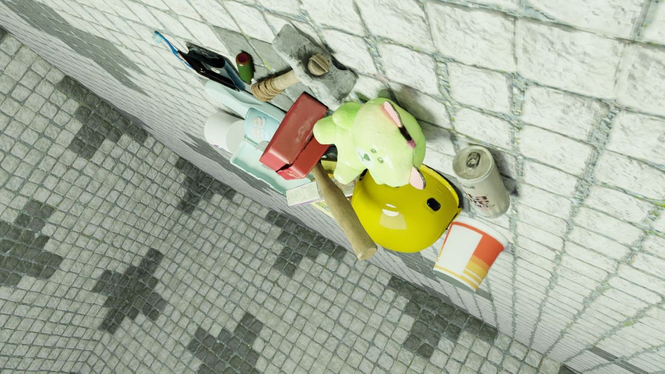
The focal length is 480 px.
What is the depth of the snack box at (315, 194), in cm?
104.9
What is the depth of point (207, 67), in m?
0.895
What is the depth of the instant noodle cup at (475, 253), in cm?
98.2
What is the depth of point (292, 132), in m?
0.815
